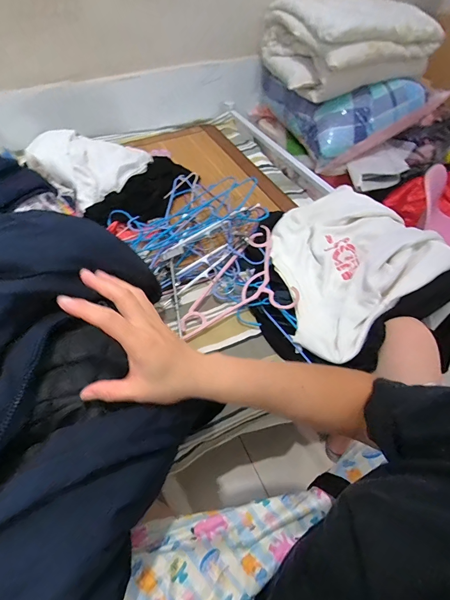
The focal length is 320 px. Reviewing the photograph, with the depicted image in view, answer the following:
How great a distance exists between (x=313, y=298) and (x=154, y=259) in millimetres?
405

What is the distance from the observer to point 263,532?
1.518 feet

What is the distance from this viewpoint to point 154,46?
1392 mm

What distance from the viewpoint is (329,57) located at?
3.794 ft

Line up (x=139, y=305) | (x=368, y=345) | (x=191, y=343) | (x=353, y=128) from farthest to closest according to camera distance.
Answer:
(x=353, y=128), (x=191, y=343), (x=368, y=345), (x=139, y=305)

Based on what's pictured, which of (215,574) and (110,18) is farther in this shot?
(110,18)

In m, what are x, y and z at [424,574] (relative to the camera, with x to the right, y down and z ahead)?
(0.154, 0.212, 0.247)

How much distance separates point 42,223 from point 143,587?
1.630 ft

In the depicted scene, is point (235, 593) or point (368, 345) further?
point (368, 345)

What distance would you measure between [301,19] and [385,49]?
33.3cm

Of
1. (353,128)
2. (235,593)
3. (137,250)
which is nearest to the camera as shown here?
(235,593)

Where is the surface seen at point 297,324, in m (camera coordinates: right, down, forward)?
(0.158, 0.052, 0.697)

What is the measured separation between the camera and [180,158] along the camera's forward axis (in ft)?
4.348

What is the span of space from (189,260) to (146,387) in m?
0.615

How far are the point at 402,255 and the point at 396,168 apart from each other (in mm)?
785

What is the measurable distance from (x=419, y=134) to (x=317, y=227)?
999mm

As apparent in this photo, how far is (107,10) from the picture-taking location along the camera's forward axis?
4.119 ft

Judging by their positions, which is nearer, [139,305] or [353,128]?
[139,305]

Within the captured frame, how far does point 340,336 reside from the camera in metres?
0.665

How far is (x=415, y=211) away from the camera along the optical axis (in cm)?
124.7

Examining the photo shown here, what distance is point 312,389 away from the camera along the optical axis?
0.364 m

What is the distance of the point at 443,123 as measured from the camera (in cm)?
140.0

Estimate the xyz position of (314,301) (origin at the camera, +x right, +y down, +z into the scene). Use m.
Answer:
(0.206, 0.003, 0.734)
